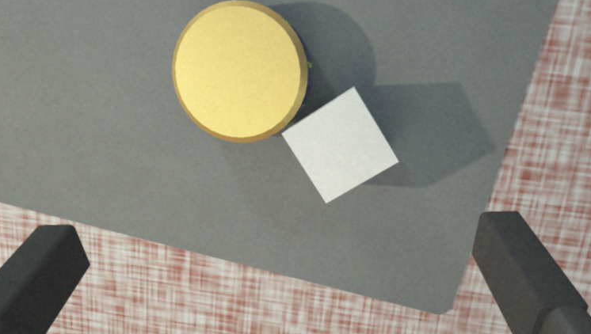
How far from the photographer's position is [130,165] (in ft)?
1.01

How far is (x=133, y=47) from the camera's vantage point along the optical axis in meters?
0.29

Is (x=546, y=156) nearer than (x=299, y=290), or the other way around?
(x=546, y=156)

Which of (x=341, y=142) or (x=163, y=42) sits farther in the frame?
(x=163, y=42)

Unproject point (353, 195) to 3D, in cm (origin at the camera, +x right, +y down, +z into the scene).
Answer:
(4.2, 2.1, 28.8)

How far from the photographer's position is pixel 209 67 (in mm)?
248

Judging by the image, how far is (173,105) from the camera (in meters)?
0.29

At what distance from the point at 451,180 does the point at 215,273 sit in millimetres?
190

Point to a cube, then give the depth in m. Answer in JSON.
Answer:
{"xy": [340, 145], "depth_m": 0.233}

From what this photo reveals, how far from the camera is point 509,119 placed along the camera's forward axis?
0.26m

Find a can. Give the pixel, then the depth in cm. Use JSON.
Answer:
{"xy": [241, 71], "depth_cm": 24.6}

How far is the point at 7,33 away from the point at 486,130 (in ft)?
1.12

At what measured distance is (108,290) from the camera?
336mm

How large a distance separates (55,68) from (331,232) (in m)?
0.23

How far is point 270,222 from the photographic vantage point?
11.88 inches

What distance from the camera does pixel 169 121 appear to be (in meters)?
0.30

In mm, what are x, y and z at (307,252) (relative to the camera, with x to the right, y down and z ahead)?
(9, 64, 303)

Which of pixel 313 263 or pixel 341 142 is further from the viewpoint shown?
pixel 313 263

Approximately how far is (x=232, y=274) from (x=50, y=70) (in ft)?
0.66
